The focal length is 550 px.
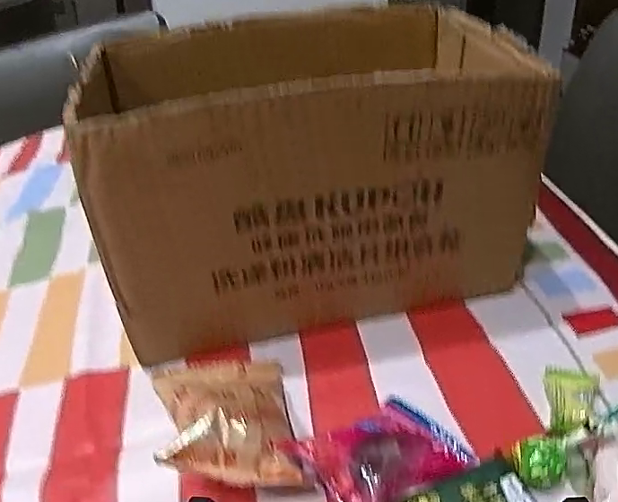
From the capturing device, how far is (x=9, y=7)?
2743 millimetres

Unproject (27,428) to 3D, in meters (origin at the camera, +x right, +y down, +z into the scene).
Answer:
(-0.161, 0.090, 0.270)

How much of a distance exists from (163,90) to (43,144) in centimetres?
34.9

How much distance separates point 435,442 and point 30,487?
0.205 metres

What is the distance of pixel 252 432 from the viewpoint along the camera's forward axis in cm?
22.1

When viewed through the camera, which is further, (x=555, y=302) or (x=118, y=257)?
(x=555, y=302)

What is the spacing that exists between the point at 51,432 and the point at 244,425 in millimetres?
126

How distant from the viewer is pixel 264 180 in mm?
245

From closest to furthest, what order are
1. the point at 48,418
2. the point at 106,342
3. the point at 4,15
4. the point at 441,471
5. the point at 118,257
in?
1. the point at 441,471
2. the point at 118,257
3. the point at 48,418
4. the point at 106,342
5. the point at 4,15

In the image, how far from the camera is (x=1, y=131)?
0.706 m

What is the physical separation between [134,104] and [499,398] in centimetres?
28.9

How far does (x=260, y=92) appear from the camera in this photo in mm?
221

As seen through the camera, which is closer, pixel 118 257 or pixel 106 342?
pixel 118 257

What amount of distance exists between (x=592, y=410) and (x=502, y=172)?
131 mm

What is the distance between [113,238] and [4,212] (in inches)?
12.64

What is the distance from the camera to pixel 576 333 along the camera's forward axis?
30.1 centimetres

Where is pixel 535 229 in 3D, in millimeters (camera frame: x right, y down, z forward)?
(168, -20, 392)

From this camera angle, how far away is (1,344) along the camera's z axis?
32.9 centimetres

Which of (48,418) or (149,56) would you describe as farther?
(149,56)

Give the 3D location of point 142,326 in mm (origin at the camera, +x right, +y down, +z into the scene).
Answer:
(-88, 37, 280)

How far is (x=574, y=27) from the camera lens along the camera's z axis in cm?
219.9

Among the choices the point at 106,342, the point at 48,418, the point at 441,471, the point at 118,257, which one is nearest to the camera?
the point at 441,471

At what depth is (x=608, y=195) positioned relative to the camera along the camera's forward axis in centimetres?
72.9
